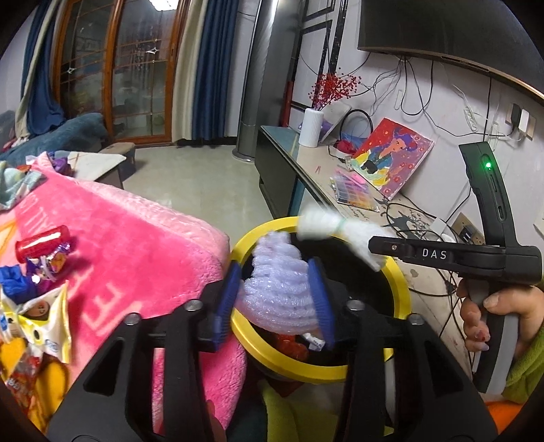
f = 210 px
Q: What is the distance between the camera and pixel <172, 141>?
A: 1.81 m
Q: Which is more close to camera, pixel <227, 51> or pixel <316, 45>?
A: Pixel <316, 45>
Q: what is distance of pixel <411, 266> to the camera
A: 0.42 m
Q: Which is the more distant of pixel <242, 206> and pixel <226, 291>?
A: Pixel <242, 206>
